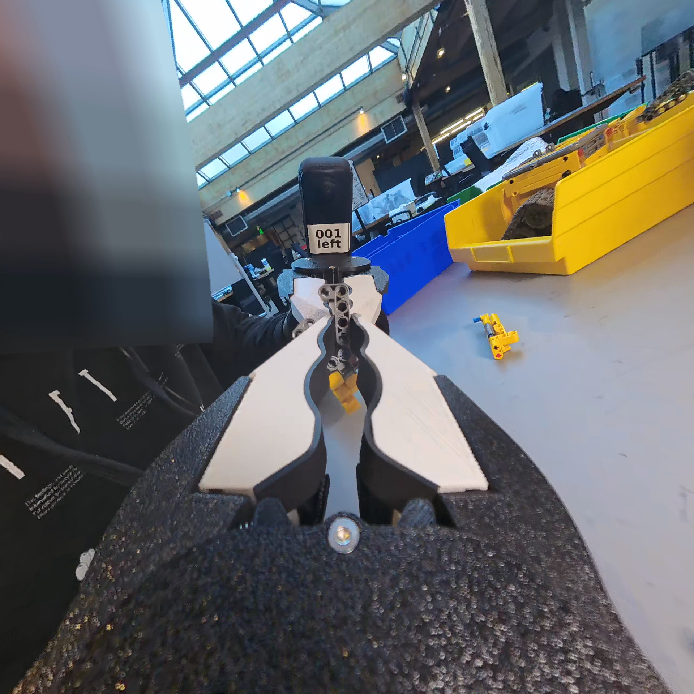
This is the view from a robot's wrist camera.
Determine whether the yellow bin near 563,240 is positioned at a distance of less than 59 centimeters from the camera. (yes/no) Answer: yes
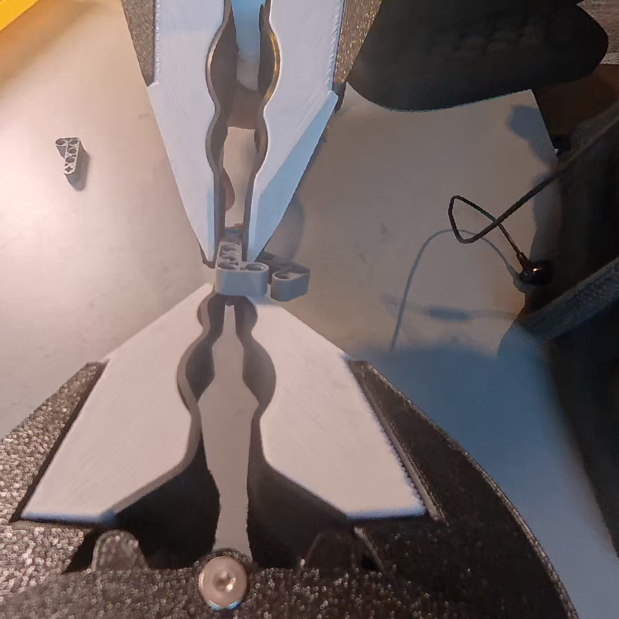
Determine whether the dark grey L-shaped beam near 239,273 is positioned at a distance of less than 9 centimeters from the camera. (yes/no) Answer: no
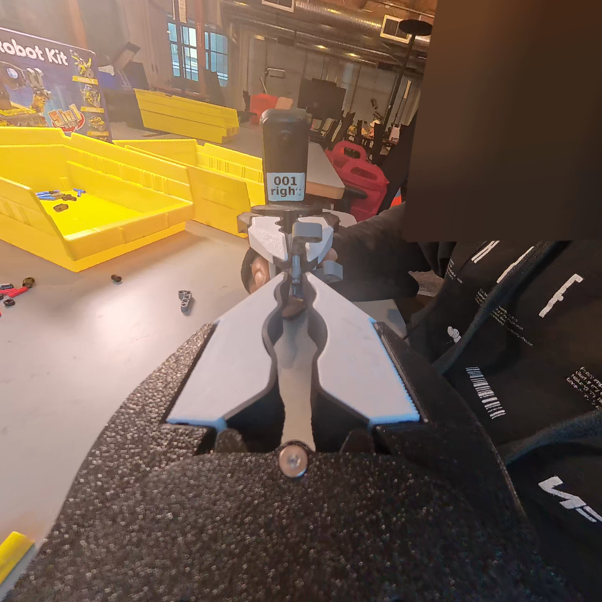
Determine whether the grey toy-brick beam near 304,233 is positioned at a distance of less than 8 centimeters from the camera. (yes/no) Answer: no
